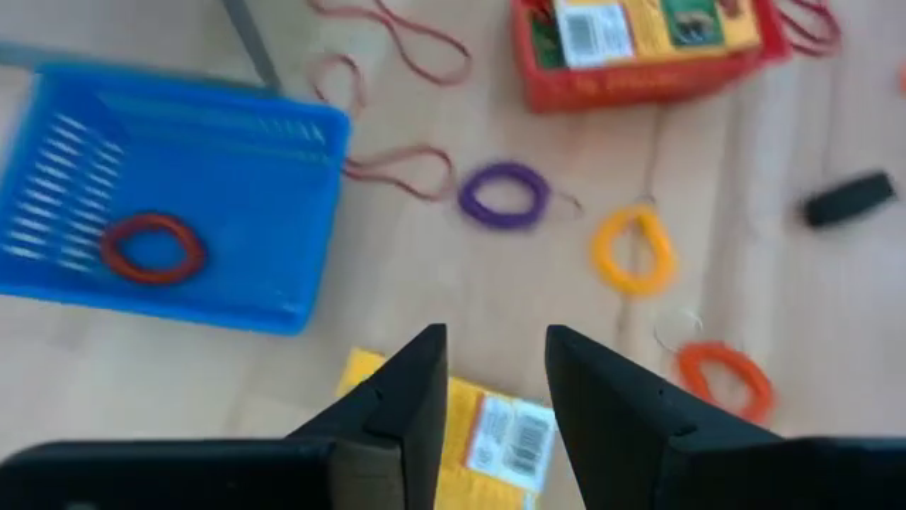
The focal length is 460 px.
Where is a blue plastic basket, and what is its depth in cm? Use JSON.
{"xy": [139, 142], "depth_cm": 27.0}
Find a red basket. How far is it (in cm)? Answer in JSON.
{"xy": [561, 89], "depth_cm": 26.4}
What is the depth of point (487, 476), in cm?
23.4
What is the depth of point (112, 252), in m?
0.250
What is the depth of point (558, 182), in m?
0.287
